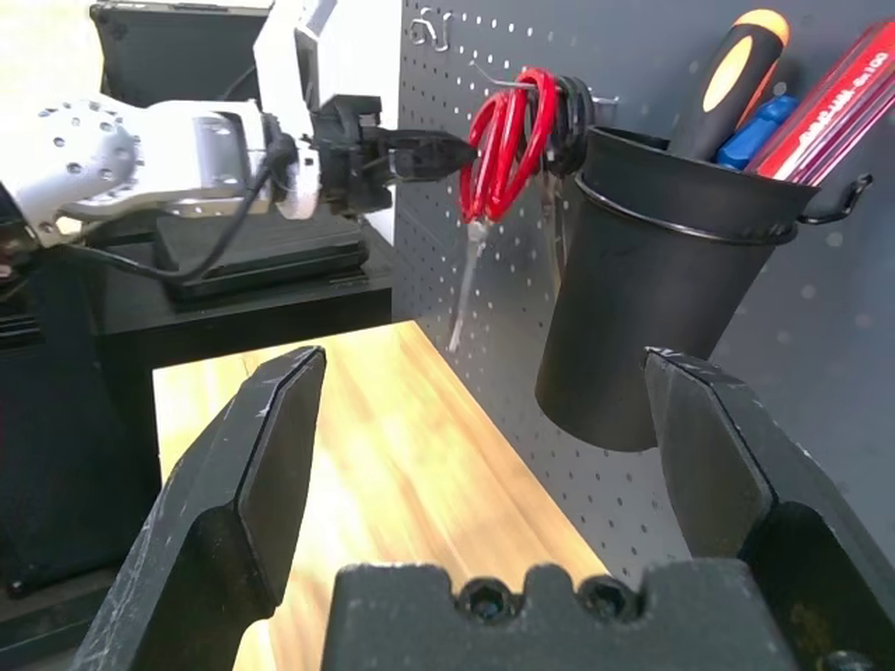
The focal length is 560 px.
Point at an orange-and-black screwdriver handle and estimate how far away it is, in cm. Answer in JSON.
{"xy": [737, 73], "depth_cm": 21.4}
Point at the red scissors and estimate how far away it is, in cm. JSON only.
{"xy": [490, 189], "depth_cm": 31.8}
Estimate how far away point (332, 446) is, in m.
0.489
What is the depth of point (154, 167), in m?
0.259
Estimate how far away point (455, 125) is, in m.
0.497
